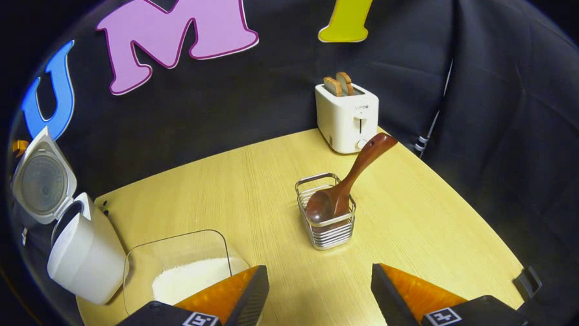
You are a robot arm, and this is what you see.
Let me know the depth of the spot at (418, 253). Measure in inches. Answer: Depth: 11.4 in.
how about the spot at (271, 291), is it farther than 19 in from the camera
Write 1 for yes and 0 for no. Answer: 0
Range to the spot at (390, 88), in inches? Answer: 24.2 in, roughly.
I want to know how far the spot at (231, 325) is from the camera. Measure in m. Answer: Maybe 0.065 m.
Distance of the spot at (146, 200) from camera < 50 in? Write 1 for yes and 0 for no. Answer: 1
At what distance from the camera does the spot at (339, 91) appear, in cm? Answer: I'd estimate 51.0 cm.
